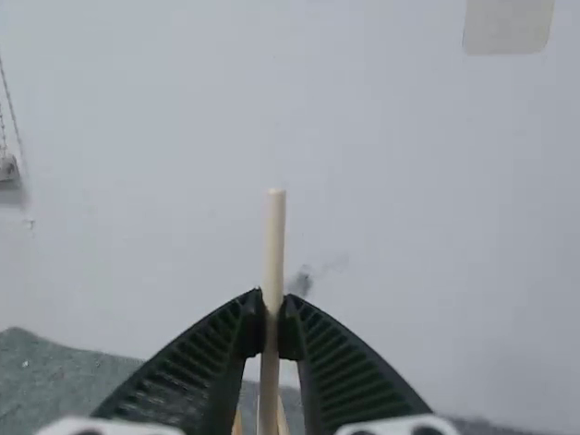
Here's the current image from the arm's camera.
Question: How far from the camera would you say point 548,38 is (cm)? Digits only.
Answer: 28.6

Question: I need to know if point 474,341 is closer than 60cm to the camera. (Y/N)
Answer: Y

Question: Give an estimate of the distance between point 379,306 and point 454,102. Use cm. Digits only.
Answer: 18.7

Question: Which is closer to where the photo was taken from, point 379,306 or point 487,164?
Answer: point 487,164

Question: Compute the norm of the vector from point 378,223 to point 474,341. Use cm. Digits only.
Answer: 13.2

